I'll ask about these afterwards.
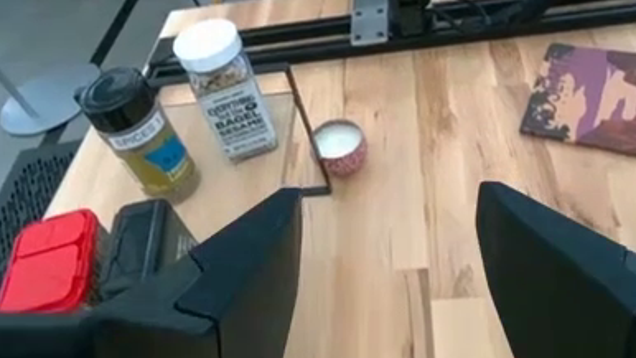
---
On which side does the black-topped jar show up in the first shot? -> left
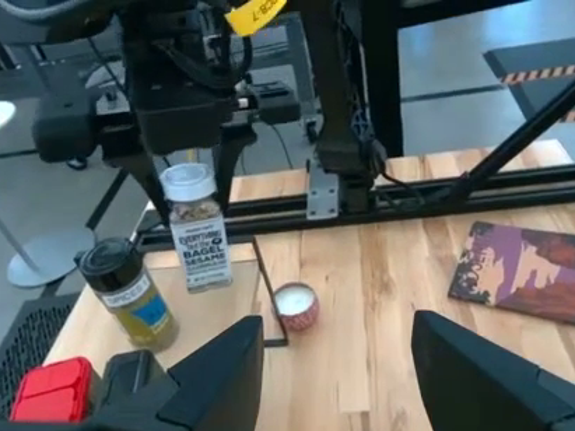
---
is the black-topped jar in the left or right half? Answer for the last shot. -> left
